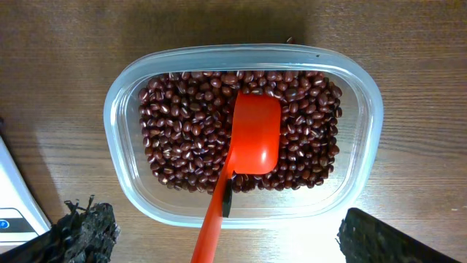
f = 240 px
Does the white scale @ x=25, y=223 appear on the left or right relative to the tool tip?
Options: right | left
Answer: left
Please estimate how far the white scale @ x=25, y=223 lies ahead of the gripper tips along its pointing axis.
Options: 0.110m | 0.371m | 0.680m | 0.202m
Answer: 0.110m
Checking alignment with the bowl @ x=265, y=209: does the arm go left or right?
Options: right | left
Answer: right
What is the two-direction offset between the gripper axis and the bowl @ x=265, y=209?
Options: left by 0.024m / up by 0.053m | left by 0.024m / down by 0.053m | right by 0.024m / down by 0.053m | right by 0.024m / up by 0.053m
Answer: right by 0.024m / down by 0.053m
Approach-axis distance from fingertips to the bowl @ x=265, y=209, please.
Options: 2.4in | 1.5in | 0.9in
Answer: 2.4in
